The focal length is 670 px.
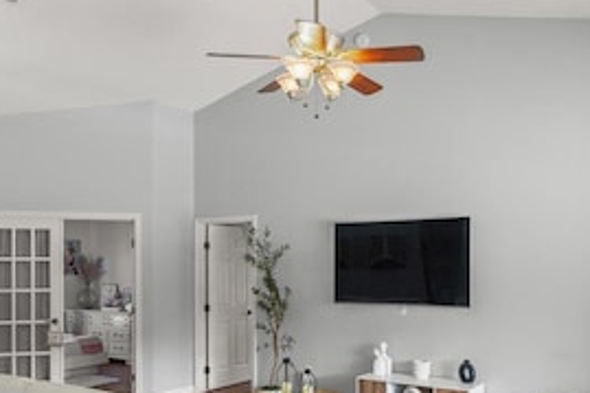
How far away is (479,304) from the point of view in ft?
17.8

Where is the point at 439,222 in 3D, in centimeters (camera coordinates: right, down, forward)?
(123, 24, 561)

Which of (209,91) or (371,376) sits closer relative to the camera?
(371,376)

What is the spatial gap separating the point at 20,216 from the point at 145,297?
139cm

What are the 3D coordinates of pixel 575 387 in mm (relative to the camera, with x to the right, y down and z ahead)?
(2154, 1467, 4927)

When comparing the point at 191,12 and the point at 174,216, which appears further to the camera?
the point at 174,216

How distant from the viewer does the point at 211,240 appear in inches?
286

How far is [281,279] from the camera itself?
660 cm

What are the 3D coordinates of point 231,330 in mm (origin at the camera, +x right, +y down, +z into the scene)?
(-701, 1523, 7513)

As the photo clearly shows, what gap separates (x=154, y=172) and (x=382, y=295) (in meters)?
2.64

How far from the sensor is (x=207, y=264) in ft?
23.7

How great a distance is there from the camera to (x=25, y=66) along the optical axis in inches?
226

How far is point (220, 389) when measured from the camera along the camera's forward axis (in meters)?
7.19

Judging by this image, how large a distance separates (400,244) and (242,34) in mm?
2220

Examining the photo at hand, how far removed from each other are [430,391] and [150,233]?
10.4ft

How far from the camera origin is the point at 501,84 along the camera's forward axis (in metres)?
5.47

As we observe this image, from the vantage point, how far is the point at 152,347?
6727 millimetres

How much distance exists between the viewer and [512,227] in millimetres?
5327

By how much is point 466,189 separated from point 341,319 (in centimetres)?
169

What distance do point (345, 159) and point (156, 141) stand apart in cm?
197
